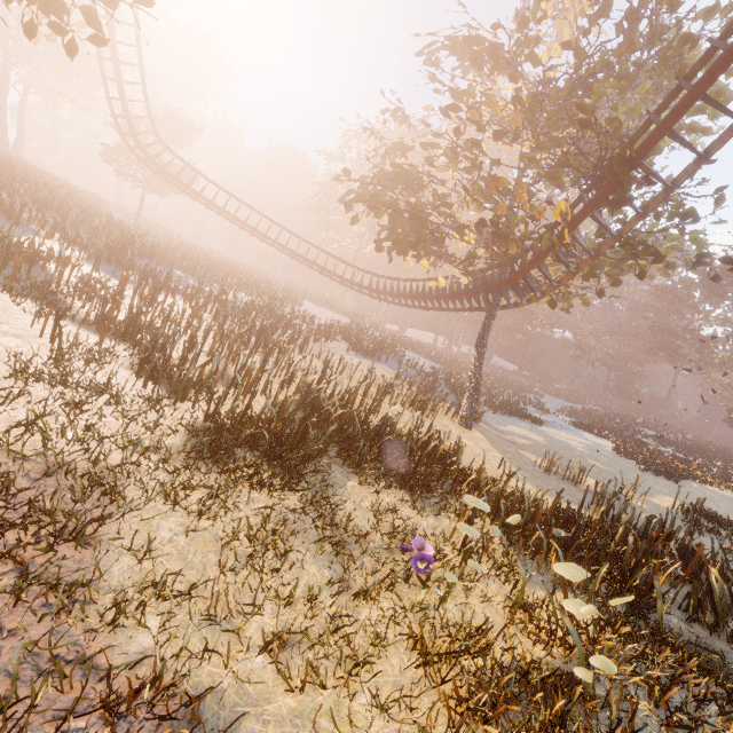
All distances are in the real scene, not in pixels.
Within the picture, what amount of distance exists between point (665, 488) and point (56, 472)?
25172mm

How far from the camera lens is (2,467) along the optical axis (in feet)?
15.3

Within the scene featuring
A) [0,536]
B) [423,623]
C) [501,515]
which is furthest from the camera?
[501,515]

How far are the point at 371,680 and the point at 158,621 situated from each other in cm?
249

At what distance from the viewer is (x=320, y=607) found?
16.8 feet

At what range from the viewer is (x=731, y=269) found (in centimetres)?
1600

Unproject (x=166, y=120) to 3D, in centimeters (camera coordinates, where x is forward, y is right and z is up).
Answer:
(3312, -1806, 2220)

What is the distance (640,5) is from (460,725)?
865 inches

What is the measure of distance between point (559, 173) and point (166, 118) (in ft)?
117

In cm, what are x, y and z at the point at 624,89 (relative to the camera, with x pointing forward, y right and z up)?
(1112, 783, 839)

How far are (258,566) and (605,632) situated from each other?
550 cm

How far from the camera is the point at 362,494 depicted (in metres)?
8.54

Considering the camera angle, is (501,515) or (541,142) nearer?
(501,515)

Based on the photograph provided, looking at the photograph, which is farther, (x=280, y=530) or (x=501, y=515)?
(x=501, y=515)

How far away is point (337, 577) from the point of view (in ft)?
19.1

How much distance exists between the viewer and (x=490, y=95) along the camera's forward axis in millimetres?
12273

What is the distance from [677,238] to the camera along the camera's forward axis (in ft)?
50.4

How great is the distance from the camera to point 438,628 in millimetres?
5688

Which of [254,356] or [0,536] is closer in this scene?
[0,536]

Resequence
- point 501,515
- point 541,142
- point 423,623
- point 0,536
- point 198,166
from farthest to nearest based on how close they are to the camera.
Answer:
point 198,166 > point 541,142 > point 501,515 > point 423,623 > point 0,536

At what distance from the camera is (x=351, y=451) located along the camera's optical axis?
9.67m

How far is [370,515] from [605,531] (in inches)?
302

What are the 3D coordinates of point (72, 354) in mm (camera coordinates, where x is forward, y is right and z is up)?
(8250, -6613, 271)
